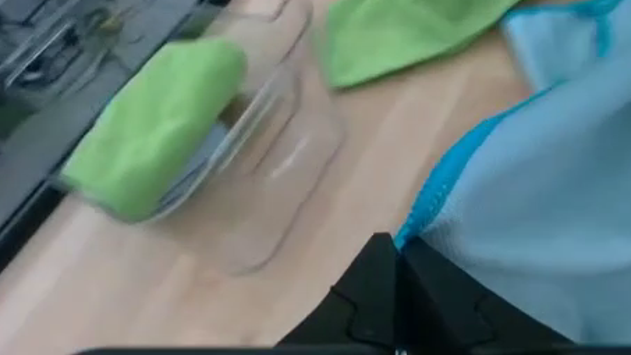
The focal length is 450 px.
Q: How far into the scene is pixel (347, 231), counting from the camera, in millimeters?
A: 304 millimeters or so.
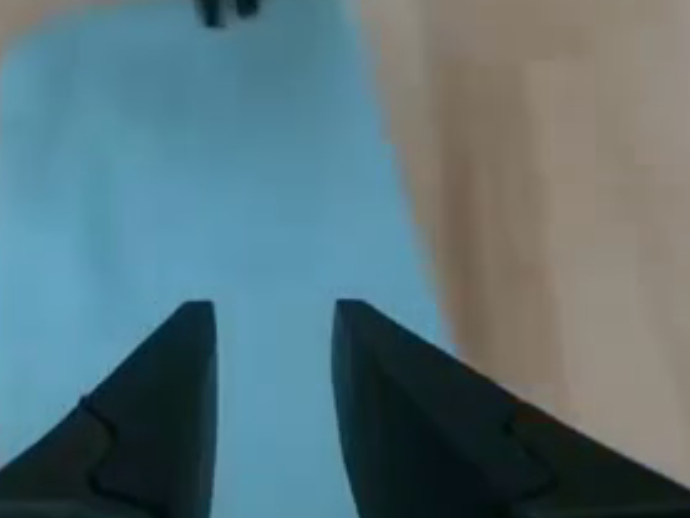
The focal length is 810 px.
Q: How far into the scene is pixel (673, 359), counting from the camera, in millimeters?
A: 197 millimeters or so.
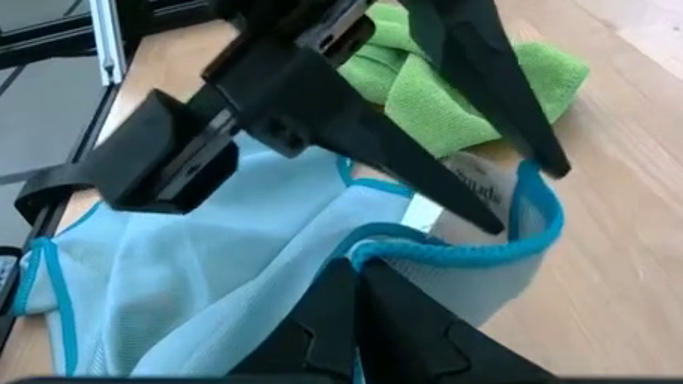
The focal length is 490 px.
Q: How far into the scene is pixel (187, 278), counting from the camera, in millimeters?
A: 230 millimeters or so.
